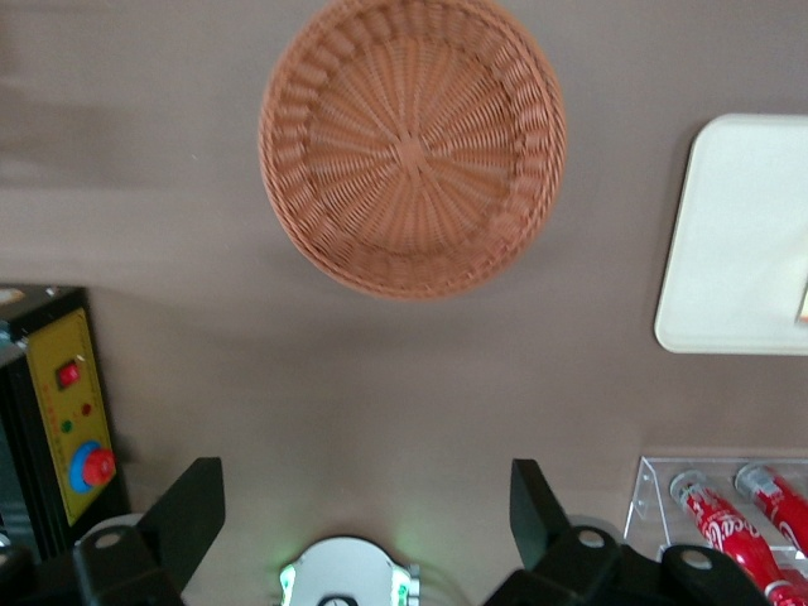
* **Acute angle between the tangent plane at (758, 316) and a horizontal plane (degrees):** 0
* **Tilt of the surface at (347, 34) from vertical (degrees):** 31
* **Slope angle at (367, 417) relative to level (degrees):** 0
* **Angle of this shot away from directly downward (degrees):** 19
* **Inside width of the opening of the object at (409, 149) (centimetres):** 27.5
